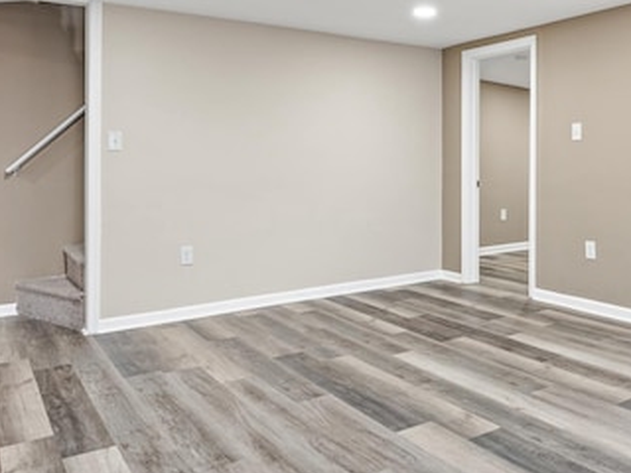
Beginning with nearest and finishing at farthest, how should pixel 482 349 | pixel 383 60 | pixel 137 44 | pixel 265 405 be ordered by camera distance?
pixel 265 405 → pixel 482 349 → pixel 137 44 → pixel 383 60

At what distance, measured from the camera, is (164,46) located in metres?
4.11

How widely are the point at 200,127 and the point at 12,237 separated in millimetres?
1572

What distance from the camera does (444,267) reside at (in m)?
5.51

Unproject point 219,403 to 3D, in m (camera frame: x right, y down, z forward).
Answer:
(-0.42, 0.73, 2.80)

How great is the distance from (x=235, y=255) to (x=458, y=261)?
2.06m

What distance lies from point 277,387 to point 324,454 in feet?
2.35

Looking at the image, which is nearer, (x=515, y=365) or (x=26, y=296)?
(x=515, y=365)

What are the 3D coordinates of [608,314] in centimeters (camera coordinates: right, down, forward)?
(203, 53, 403)

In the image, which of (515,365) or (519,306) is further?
(519,306)

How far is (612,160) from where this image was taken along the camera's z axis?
394 cm

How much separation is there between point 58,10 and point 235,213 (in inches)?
79.1

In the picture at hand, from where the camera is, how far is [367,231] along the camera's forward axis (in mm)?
5070

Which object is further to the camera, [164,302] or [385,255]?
[385,255]

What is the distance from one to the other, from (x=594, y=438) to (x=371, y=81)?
343 cm

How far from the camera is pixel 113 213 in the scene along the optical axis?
13.2 feet

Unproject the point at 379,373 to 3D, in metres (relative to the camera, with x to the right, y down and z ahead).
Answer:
(0.34, 0.69, 3.09)

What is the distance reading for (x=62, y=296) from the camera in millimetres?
4128

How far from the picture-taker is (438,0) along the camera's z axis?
3715 millimetres

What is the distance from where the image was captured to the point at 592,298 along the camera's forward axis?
415 centimetres

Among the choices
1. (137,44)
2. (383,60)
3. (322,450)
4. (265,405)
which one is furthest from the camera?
(383,60)

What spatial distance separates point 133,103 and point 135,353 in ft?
5.31

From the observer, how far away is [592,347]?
3386 millimetres
